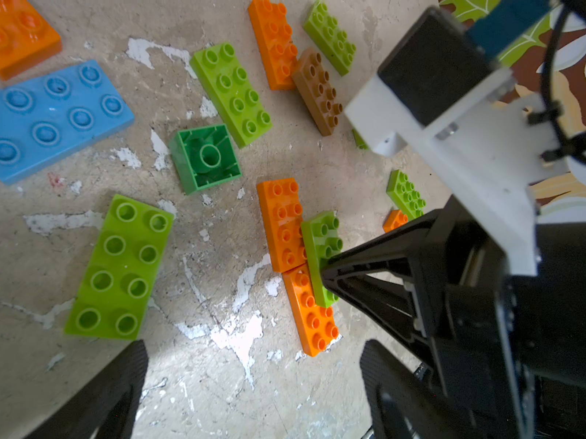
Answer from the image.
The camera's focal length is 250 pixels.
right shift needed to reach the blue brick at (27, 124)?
No.
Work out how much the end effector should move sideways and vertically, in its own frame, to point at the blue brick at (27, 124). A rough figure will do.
It's 4 in left and 3 in up in the gripper's frame.
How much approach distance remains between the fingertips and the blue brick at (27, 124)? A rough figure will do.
Roughly 2 in ahead of the tips.
